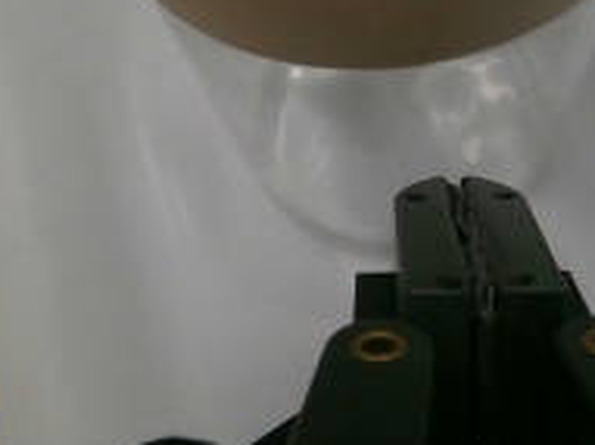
Give me the range from the camera to the spot at 51,42.
[A] 11.1 cm [B] 34.0 cm [C] 19.4 cm
C
Tell me the distance from the viewpoint to the spot at 101,384.
[A] 15.6 cm [B] 7.5 cm
A
From where this photo was taken, how far away is the spot at 138,116?
[A] 27.1 cm [B] 18.0 cm
B
What is the distance between the camera and the spot at 188,228?
[A] 30.0 cm [B] 9.2 cm [C] 54.3 cm [D] 16.6 cm
D
